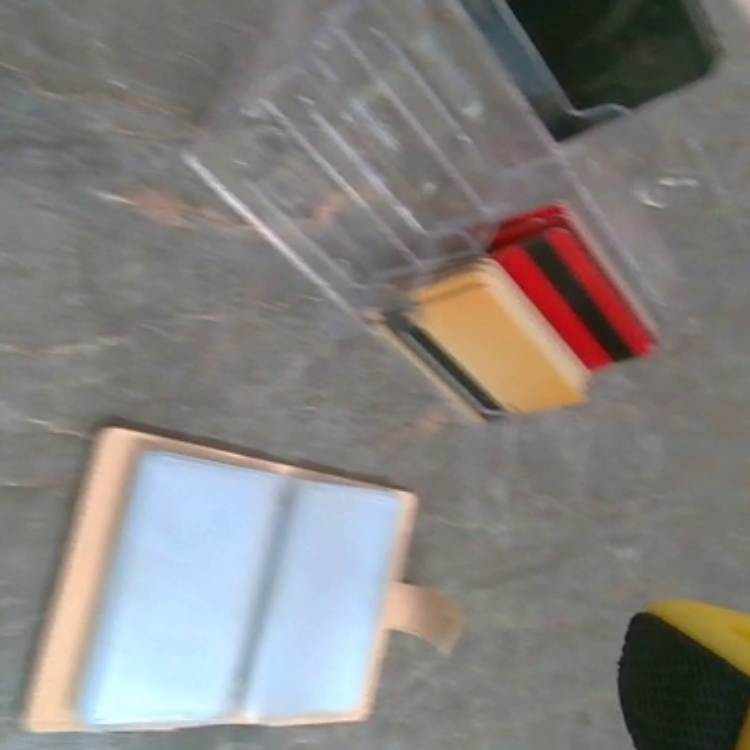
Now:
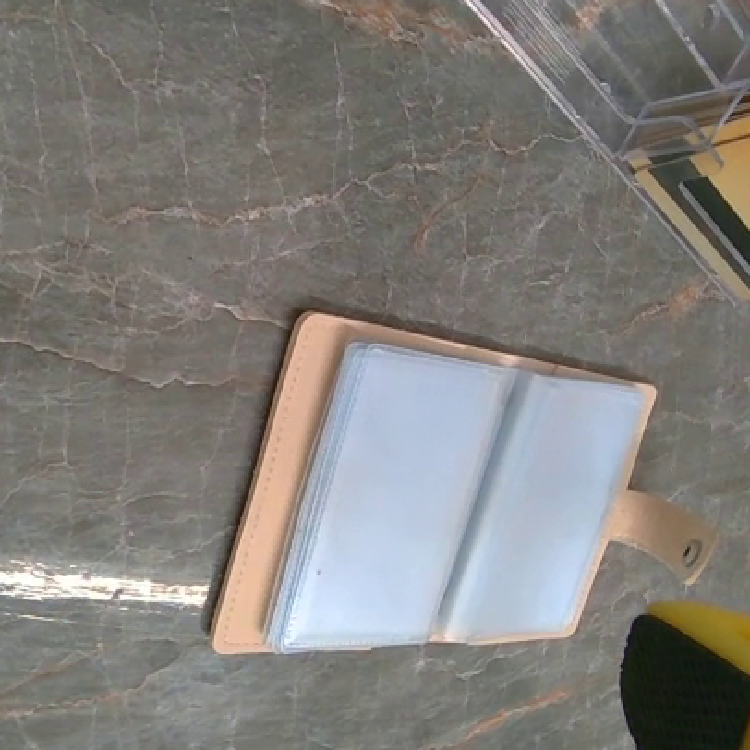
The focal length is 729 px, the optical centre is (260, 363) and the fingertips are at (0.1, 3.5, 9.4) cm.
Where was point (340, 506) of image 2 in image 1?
[137, 592]
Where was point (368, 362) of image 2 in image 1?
[158, 468]
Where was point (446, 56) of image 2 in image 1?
[216, 238]
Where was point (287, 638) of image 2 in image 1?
[92, 714]
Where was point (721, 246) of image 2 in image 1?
[447, 380]
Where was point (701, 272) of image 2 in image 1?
[441, 401]
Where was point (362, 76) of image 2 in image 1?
[151, 251]
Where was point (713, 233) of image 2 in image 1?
[439, 370]
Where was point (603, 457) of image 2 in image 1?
[371, 552]
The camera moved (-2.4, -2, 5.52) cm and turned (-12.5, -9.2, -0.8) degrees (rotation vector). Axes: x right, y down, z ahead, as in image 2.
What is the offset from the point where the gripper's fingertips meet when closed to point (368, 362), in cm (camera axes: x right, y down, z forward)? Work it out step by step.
Same point in image 1: (158, 468)
Lens distortion: small
Corrected for the turn = (158, 468) rotated by (12.5, 9.2, 0.8) degrees = (276, 307)
Parallax in x = 276 − 368 = -92 px
Pixels from centre = 276 − 260 = 16 px
Depth = (focal length × move right − pixels from centre × move ahead) / parallax = (729 × (-2.4) − 16 × 5.52) / (-92) = (-1749.6 − 88.32) / (-92) = -1837.92 / (-92) = 20.0 cm
Right of the camera = (x − centre x) × depth / focal length = (368 − 260) × 20.0 / 729 = 3.0 cm
Down from the camera = (y − centre y) × depth / focal length = (362 − 363) × 20.0 / 729 = 0.0 cm
Offset = (right, down, depth) − fingertips = (3.0, 0.0, 20.0) − (0.1, 3.5, 9.4) = (2.9, -3.5, 10.6) cm
If I closed now, would that point be between the fingertips? no
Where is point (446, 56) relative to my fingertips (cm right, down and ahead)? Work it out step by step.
Same point in image 1: (216, 238)
Lens distortion: small
Corrected for the turn = (216, 238) rotated by (12.5, 9.2, 0.8) degrees = (338, 64)
Parallax in x = 338 − 446 = -108 px
Pixels from centre = 338 − 260 = 78 px
Depth = (focal length × move right − pixels from centre × move ahead) / parallax = (729 × (-2.4) − 78 × 5.52) / (-108) = (-1749.6 − 430.56) / (-108) = -2180.16 / (-108) = 20.2 cm
Right of the camera = (x − centre x) × depth / focal length = (446 − 260) × 20.2 / 729 = 5.2 cm
Down from the camera = (y − centre y) × depth / focal length = (56 − 363) × 20.2 / 729 = -8.5 cm
Offset = (right, down, depth) − fingertips = (5.2, -8.5, 20.2) − (0.1, 3.5, 9.4) = (5.1, -12.0, 10.8) cm
If I closed now, would that point be between the fingertips? no
